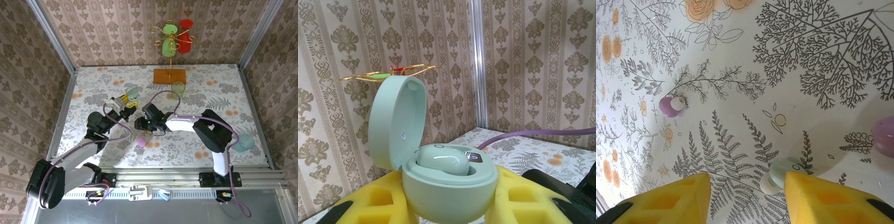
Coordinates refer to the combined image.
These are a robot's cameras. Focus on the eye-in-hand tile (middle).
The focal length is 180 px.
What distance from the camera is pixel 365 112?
1.797 ft

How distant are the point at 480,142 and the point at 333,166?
0.53 m

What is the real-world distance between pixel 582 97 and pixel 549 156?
0.24m

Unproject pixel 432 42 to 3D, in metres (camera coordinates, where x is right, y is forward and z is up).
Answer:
(-0.061, 0.696, 0.267)

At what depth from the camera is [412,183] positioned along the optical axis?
62 mm

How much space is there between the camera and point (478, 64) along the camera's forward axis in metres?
0.88

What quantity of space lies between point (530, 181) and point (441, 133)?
722 millimetres

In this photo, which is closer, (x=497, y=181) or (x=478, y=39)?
(x=497, y=181)

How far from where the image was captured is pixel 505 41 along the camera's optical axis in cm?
77.3

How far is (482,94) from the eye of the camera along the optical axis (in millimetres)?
912

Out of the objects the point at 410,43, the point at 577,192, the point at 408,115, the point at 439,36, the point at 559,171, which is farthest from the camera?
the point at 439,36

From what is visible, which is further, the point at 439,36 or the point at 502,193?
the point at 439,36

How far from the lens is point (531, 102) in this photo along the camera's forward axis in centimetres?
76.4

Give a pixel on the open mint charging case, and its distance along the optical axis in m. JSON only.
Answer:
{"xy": [448, 184], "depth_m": 0.058}

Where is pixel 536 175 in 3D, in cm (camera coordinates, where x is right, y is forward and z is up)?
(6.9, 14.0, -5.0)

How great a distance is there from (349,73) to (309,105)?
12.8cm

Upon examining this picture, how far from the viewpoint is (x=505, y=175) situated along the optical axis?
0.256 feet

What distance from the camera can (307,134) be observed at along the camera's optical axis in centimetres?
45.2
